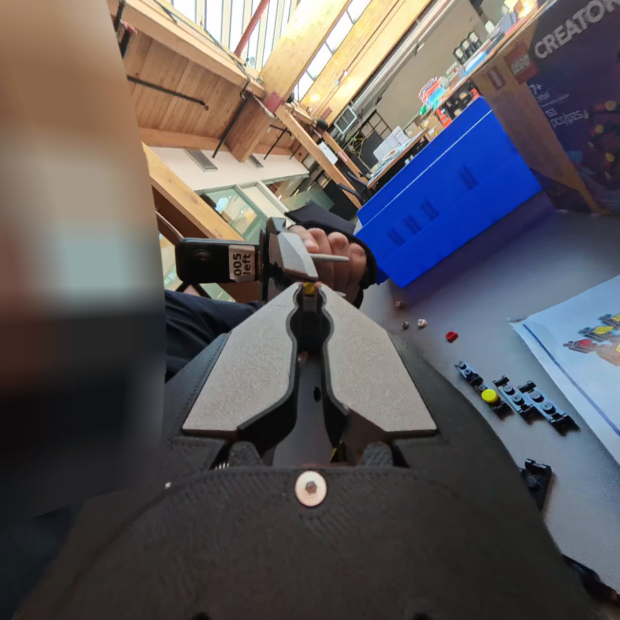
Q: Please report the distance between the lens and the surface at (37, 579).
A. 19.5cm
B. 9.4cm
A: A.
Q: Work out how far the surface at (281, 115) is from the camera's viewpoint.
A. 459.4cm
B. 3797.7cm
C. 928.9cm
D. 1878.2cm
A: A.
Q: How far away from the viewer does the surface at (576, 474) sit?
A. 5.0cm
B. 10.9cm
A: B.
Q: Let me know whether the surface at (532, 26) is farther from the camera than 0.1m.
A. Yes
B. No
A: A.
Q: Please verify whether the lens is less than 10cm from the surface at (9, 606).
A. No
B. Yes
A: A.
